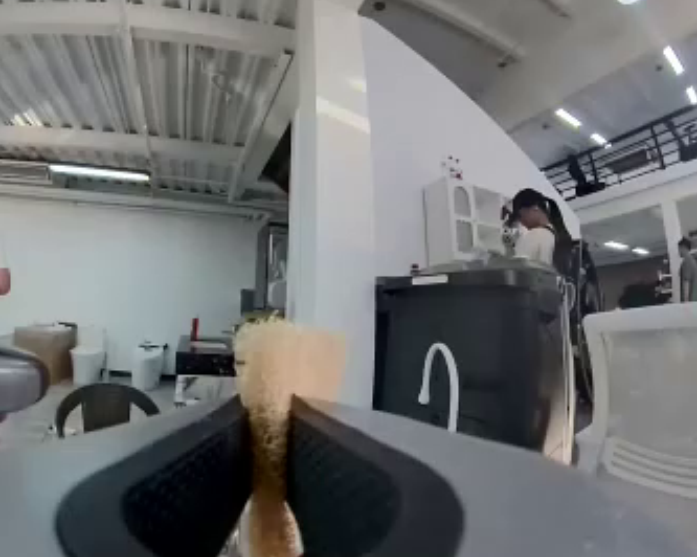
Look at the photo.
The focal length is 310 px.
> Work out how far the tan sponge at (268, 363) is from the camera's viewpoint. Tell me briefly.
0.10 metres.
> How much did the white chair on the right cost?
I can't tell its price from the photo.
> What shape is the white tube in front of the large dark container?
Curved like a hook
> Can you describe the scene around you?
I'm in a bright indoor space with white walls, a corrugated ceiling and strip lights, and a pale, bristly or spongy object is between my gripper's dark fingers. A large dark container stands to the right of a white pillar, with a dark-haired person behind it and a white chair back nearby. On the left there are a dark chair, some white bins and a brown box-like object by the far wall.
> For the log: distance between the spot at pixel (149, 505) and the tan sponge at (268, 363)? Tell me briefly.
Somewhere around 0.05 metres.
> What's the camera depth reading for the spot at pixel (340, 143)? Tell me briefly.
Close to 1.18 metres.
> Is the spot at pixel (509, 59) more than 2 metres from where the picture was taken?
yes
